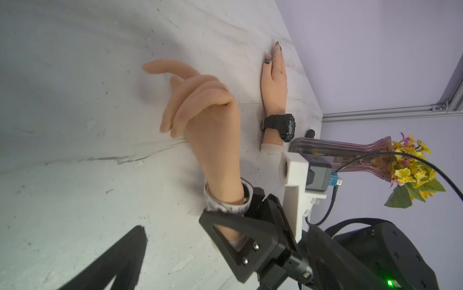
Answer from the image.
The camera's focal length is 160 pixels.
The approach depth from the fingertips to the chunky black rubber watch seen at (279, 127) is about 24.2 cm.
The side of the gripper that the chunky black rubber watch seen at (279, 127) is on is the right.
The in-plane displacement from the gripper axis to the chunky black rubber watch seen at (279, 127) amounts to 10.4 cm to the right and 3.3 cm down.
